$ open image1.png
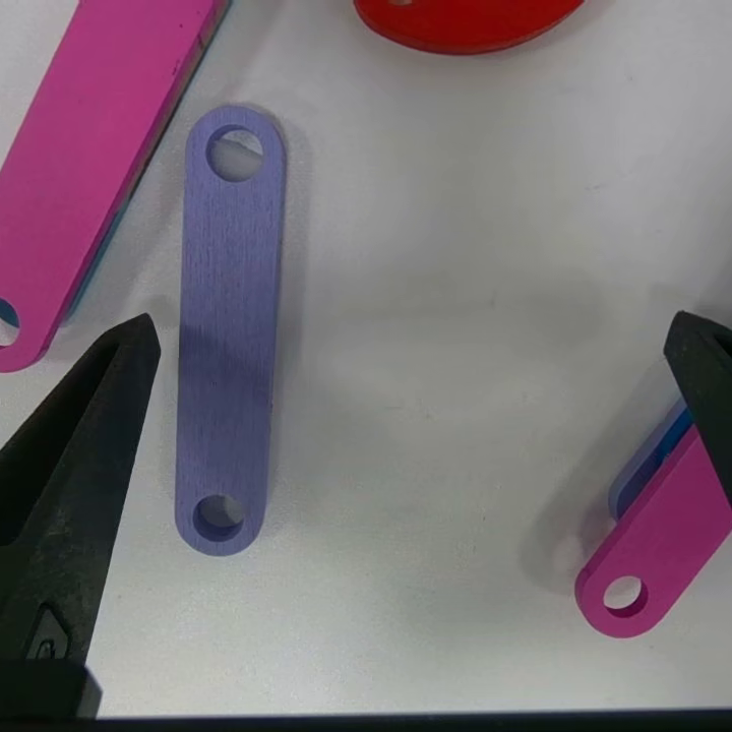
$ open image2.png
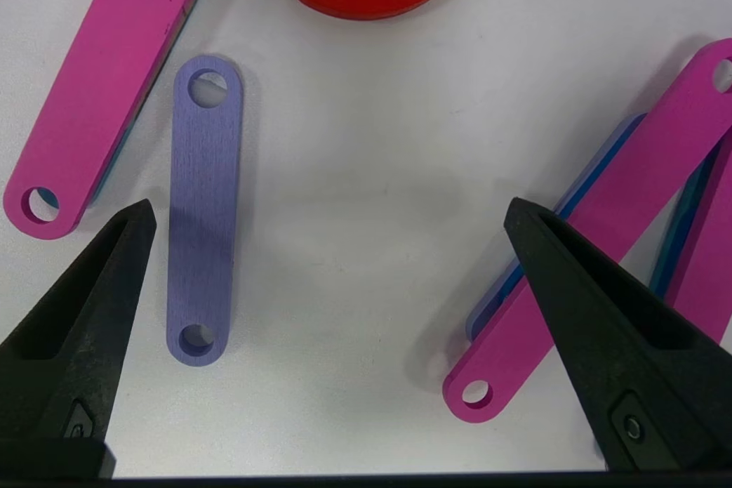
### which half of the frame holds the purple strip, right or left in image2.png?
left

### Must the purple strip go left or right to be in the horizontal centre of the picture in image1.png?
right

